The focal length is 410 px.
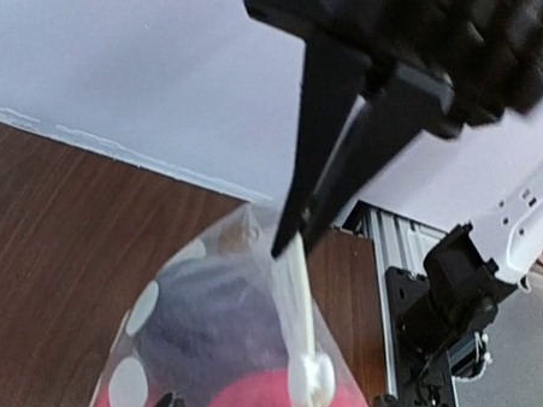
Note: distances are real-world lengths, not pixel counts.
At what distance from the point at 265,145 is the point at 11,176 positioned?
0.33 m

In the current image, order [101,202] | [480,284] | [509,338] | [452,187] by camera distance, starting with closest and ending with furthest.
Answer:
[480,284]
[101,202]
[509,338]
[452,187]

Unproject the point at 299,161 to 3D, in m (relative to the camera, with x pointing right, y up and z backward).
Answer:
(0.009, 0.013, -0.129)

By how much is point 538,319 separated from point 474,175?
9.94 inches

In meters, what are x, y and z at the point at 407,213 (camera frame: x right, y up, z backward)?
(0.208, -0.016, -0.597)

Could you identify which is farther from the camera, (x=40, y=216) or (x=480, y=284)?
(x=40, y=216)

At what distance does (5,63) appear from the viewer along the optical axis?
48.2 centimetres

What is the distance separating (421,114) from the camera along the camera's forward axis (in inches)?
4.46

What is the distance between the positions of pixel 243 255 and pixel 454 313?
0.26 metres

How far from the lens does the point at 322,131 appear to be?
12.3cm

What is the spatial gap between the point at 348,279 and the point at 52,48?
0.49 meters

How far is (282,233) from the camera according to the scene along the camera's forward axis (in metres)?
0.14

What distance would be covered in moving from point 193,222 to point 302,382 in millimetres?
359

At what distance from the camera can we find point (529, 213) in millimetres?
297

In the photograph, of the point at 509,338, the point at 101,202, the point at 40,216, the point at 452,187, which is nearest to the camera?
the point at 40,216

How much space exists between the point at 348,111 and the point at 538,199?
268 millimetres

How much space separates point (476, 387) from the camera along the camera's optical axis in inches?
15.61

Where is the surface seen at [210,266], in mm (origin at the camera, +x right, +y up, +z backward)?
(-30, -31, -194)

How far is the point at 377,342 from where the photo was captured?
0.41 meters

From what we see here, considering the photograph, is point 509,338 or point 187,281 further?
point 509,338

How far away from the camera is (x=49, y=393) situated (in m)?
0.27

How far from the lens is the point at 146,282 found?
379 millimetres
